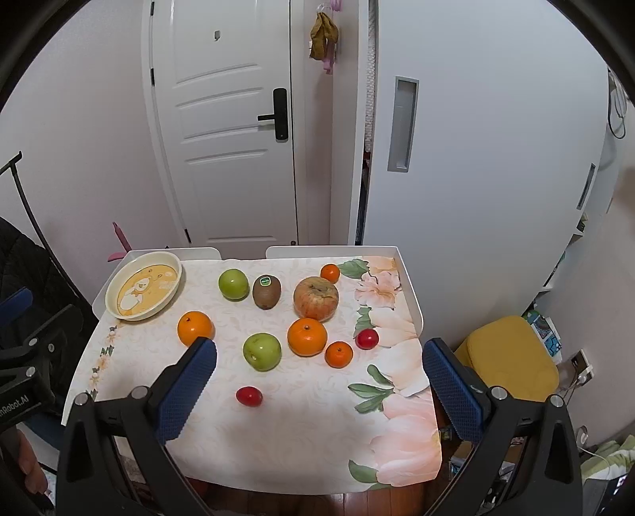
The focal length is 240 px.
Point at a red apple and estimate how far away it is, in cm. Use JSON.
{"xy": [316, 296], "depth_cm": 35.5}
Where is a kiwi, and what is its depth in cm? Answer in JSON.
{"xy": [268, 289], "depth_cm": 40.2}
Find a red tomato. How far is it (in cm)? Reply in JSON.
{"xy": [250, 396], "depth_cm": 27.3}
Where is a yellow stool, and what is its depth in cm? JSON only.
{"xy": [506, 353], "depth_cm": 62.5}
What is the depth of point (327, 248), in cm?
48.5
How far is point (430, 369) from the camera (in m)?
0.096
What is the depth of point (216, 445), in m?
0.235
